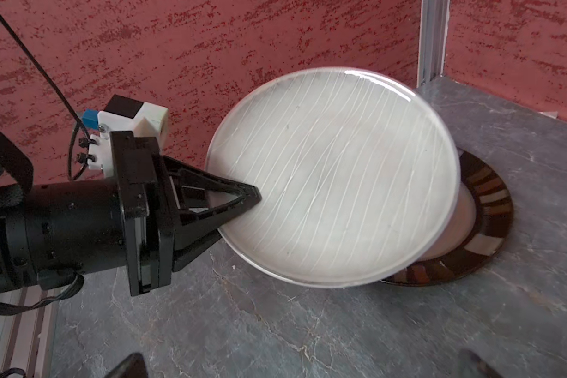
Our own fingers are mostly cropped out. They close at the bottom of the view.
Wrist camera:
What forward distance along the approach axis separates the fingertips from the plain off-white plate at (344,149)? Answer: That'd be 19.4 centimetres.
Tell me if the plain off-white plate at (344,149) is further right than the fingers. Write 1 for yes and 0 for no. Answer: 1
